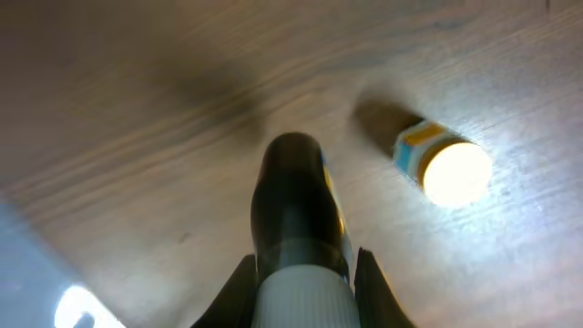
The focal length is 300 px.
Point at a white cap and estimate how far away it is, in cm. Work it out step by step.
Location: (458, 172)
Edge pixels: (425, 171), (490, 177)
Size in the image = √((490 − 425)² + (177 − 171)²) = 65 px
Physical size ≈ 3.8 cm
Depth = focal length × physical size ÷ size in the image = 300 × 3.8 ÷ 65 = 17.5 cm
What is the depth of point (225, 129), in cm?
20.8
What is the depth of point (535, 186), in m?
0.23
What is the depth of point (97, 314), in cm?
26.8
